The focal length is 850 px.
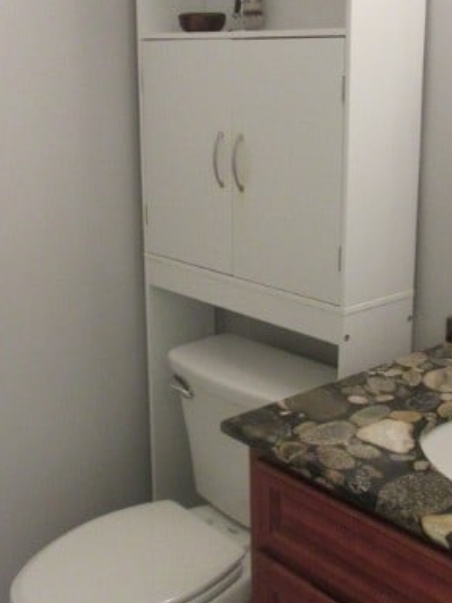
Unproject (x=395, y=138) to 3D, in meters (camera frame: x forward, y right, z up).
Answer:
(1.58, 0.32, 0.31)

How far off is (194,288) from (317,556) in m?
0.80

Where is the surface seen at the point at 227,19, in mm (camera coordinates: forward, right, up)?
(1960, 4, 660)

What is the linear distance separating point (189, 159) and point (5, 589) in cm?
111

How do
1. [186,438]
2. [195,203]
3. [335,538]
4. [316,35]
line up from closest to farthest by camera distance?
[335,538], [316,35], [195,203], [186,438]

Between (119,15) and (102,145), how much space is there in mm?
300

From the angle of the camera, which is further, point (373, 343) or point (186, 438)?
point (186, 438)

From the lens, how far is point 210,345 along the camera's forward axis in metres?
2.04

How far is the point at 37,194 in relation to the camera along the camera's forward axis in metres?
1.88

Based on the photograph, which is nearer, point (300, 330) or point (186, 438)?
point (300, 330)

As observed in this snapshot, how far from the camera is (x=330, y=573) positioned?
125 cm

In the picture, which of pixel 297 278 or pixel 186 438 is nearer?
pixel 297 278

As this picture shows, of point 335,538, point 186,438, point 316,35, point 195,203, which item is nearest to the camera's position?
point 335,538

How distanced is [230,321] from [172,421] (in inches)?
11.6

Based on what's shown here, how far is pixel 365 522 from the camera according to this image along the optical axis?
117 centimetres

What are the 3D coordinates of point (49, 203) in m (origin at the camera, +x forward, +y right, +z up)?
(1.90, -0.40, 0.22)

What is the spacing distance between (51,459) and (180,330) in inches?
17.3

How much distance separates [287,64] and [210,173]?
1.08ft

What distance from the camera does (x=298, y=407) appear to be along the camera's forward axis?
140cm

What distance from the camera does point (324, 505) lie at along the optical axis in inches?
48.3

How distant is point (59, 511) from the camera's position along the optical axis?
82.4 inches

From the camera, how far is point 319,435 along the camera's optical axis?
1286mm

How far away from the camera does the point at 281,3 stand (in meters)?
1.81
